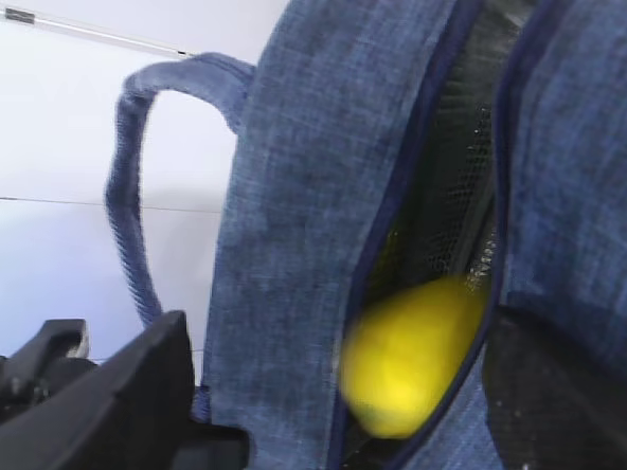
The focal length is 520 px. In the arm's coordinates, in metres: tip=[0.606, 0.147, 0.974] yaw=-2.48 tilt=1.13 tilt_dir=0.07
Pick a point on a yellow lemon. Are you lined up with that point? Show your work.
Yellow lemon: at (408, 355)
Spot straight below the gripper: (392, 339)
Error right in the image ≈ 0.004 m
Error up in the image ≈ -0.004 m
Image right, in the arm's axes = (cos(yaw), sin(yaw)) = (cos(-2.48), sin(-2.48)) = (-0.789, -0.614)
Image up, in the arm's axes = (-sin(yaw), cos(yaw)) = (0.614, -0.789)
Move = error right × image right + error up × image up = 0.004 × (-0.789, -0.614) + (-0.004) × (0.614, -0.789) = (-0.006, 0.001) m
Target = tip + move = (0.606, 0.147) + (-0.006, 0.001) = (0.600, 0.148) m
Distance to move = √((-0.006)² + 0.001²) = 0.006 m
Lined up (within 0.02 m)? 0.006 < 0.02, so yes
